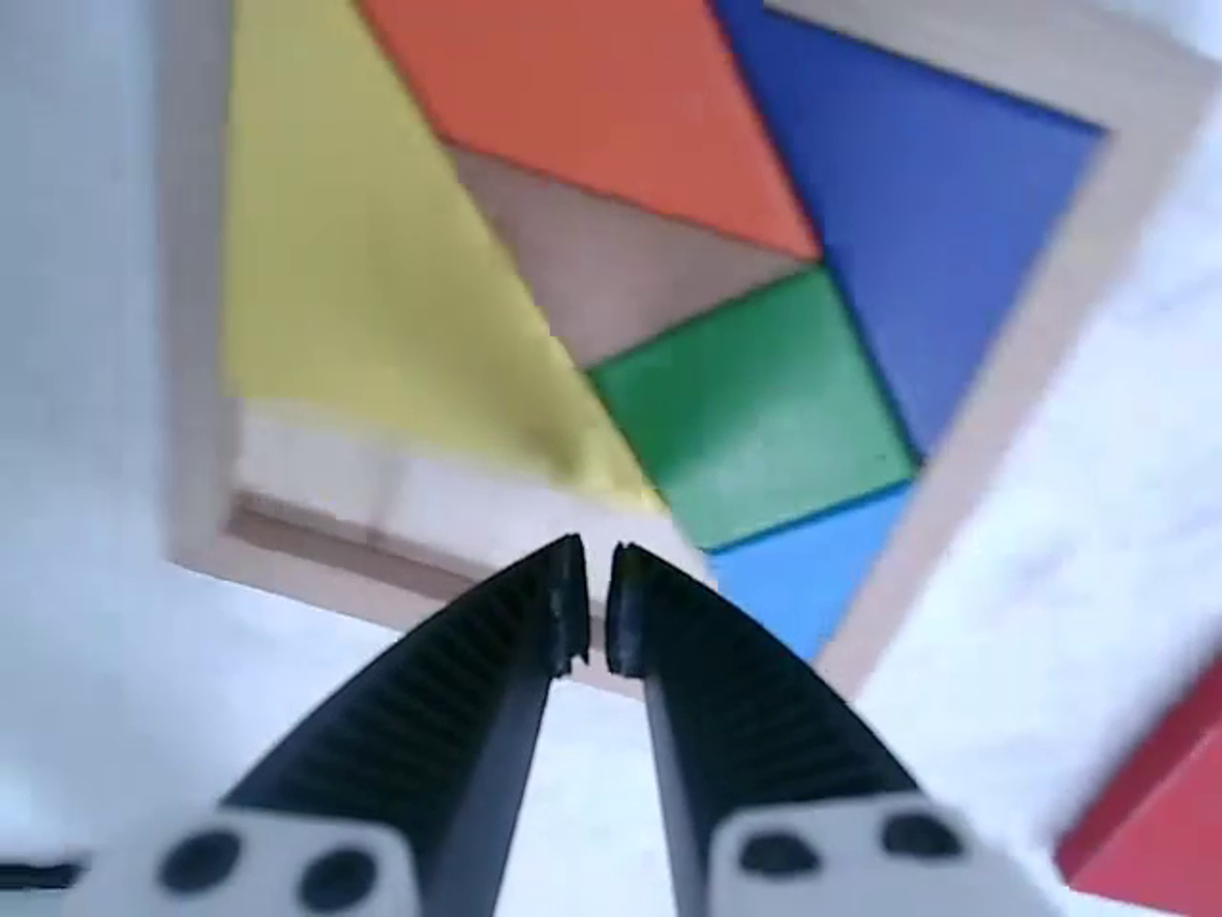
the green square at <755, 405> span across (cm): 4
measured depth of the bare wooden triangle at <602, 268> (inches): 5
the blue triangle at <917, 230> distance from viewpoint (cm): 12
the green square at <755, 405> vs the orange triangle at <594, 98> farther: green square
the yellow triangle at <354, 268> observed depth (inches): 5
